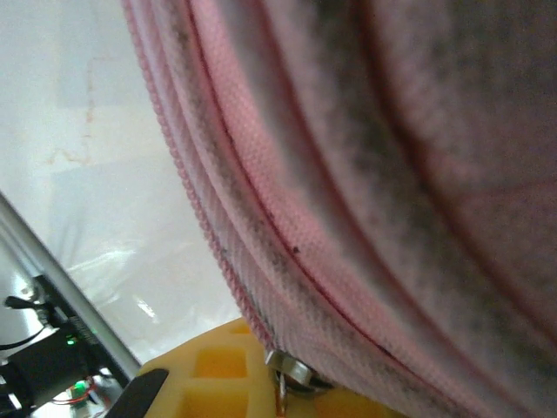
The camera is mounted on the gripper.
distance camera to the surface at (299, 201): 0.06 meters.
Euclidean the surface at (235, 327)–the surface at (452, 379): 0.05 meters.
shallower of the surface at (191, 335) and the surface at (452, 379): The surface at (452, 379).
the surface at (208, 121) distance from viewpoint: 0.07 meters.
